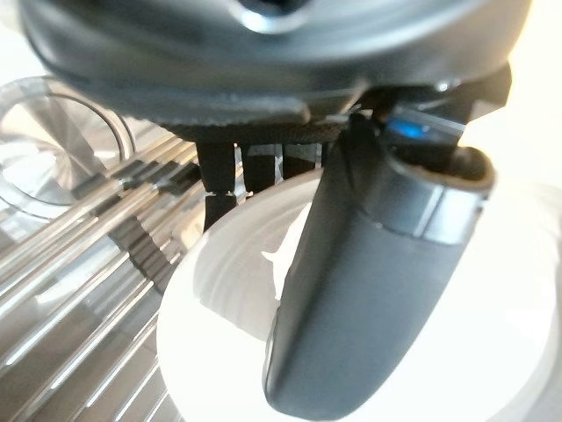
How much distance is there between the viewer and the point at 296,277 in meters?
0.07

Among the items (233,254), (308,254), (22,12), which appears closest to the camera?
(22,12)

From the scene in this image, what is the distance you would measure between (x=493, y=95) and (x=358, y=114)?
0.088 ft

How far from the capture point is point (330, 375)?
71 mm

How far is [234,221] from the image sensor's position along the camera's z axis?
0.10m

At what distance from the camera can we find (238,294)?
12.5 centimetres

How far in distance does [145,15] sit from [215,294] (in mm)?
105

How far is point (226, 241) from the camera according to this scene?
10.9 centimetres

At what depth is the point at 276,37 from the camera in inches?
1.58

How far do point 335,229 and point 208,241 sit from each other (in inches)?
2.54

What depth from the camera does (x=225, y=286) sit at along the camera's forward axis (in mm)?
121

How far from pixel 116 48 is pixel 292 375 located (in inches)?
3.14

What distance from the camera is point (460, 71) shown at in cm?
5.0

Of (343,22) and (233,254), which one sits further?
(233,254)

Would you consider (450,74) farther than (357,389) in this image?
No

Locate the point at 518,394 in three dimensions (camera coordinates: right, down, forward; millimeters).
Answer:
(112, 85, 129)

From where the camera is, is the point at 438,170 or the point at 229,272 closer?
the point at 438,170

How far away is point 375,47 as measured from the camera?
0.04 m

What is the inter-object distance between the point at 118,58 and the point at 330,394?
0.297 ft

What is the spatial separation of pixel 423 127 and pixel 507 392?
0.493 ft

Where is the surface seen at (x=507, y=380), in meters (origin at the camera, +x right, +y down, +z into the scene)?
(0.106, 0.078, 0.129)

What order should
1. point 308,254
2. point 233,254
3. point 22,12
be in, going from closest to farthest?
point 22,12 → point 308,254 → point 233,254

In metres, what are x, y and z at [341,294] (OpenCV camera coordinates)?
(0.011, 0.016, 0.059)
